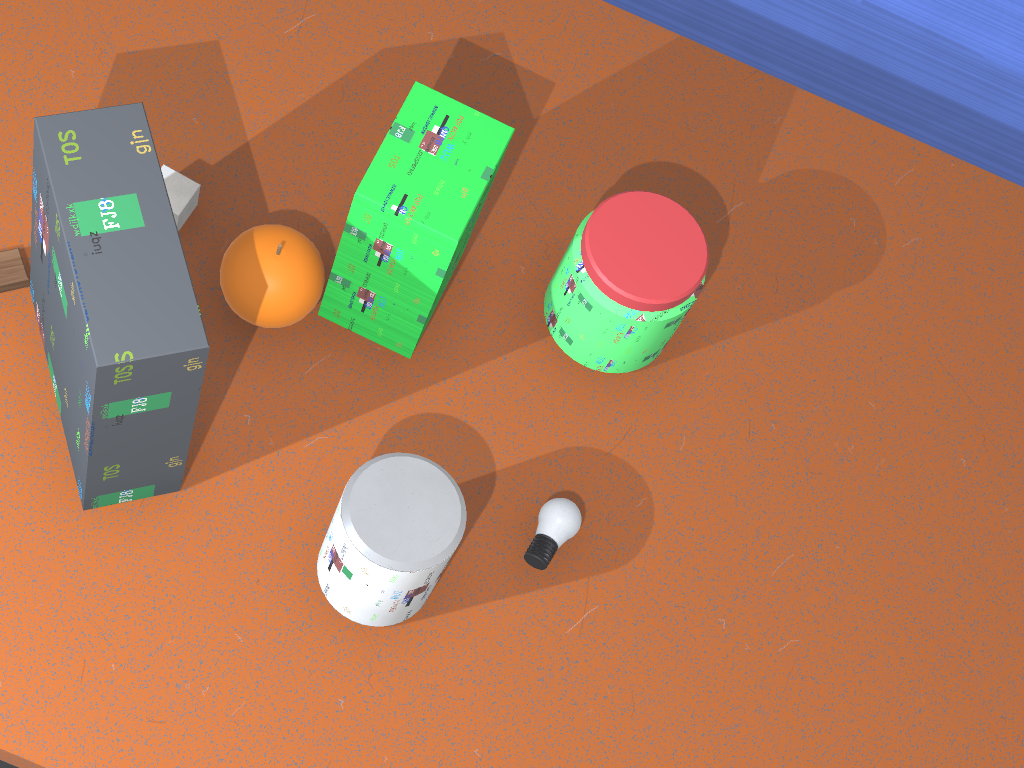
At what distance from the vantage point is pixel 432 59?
1.440 meters

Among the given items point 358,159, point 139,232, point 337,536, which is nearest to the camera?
point 139,232

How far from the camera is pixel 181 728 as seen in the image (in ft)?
3.934

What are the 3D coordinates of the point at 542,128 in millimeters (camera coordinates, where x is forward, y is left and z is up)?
(1436, -22, 182)

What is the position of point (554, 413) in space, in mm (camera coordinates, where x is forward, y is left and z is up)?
(1343, -28, -20)

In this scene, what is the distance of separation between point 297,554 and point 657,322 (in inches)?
10.70

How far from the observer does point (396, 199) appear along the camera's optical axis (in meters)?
1.196

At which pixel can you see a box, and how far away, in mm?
[413,218], 1193 mm

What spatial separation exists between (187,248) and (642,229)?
30.0 cm

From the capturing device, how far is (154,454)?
1.193 meters

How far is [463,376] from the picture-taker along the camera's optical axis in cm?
133.9

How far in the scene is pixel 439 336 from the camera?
53.06 inches

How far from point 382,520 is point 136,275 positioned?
203 mm

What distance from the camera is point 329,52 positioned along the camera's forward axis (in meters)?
1.423

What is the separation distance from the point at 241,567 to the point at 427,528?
0.481 feet

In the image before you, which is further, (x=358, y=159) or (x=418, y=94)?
(x=358, y=159)

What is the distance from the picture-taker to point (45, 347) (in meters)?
1.271

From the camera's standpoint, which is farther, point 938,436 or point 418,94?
point 938,436
